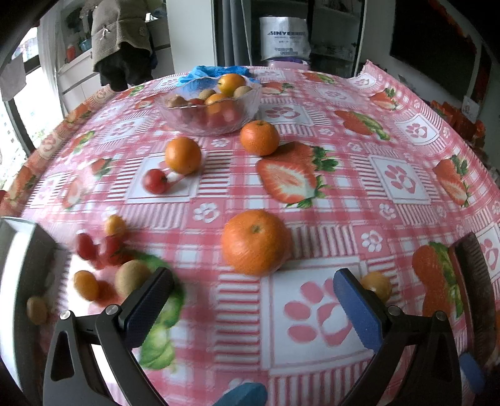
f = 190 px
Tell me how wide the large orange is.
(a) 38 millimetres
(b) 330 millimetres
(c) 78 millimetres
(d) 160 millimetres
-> (a)
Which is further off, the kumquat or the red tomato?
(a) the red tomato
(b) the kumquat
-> (a)
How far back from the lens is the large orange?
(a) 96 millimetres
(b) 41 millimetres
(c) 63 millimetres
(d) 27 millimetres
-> (a)
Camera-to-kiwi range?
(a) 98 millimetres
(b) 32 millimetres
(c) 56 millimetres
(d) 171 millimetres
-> (a)
